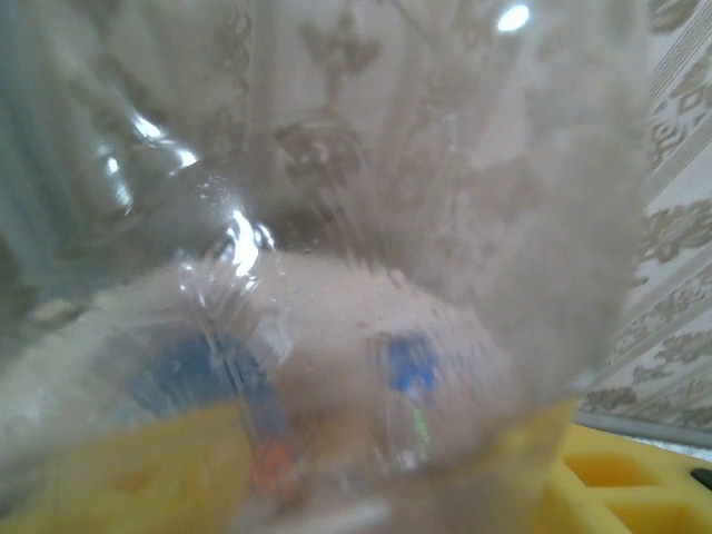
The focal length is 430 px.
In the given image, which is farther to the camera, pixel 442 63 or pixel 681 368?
pixel 681 368

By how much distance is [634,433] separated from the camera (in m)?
0.570

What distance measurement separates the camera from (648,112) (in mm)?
274

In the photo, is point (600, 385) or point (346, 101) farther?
point (600, 385)

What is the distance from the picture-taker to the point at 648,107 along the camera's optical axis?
27.1 cm

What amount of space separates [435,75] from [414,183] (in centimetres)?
8.8

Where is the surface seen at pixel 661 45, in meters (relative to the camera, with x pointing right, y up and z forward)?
(0.168, 0.124, 0.239)

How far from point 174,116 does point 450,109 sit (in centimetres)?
18.6

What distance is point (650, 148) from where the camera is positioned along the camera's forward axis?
0.950ft

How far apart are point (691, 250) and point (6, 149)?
0.526 m

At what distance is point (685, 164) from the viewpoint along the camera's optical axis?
29.4cm

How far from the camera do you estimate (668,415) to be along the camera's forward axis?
1.917ft

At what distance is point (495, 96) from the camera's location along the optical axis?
275 millimetres

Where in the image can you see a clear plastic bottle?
(356,256)

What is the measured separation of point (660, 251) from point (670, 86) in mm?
155

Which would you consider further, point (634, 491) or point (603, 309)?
point (603, 309)

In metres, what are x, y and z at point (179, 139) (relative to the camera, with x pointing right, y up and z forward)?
(-0.126, 0.089, 0.301)

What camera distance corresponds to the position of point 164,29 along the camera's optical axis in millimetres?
251
